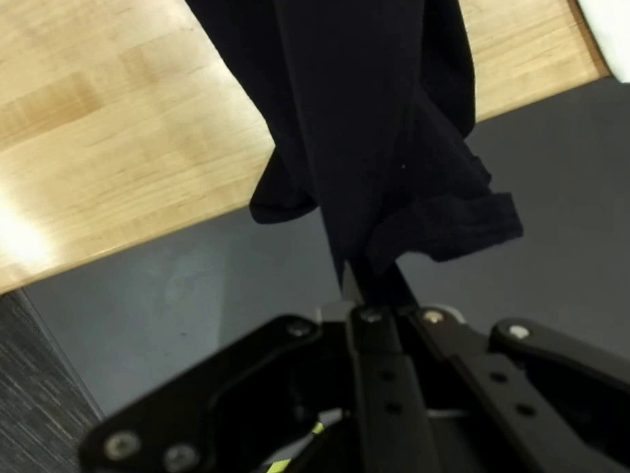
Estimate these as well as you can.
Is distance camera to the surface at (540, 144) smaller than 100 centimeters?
nope
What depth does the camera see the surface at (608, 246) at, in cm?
Roughly 145.8 centimeters.
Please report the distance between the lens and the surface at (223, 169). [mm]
About 355 millimeters.
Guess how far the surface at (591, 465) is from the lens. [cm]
Roughly 7.5 centimeters from the viewpoint.
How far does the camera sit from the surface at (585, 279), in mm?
The camera is 1495 millimeters from the surface at (585, 279).
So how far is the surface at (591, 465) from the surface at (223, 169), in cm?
They're about 30.9 centimeters apart.
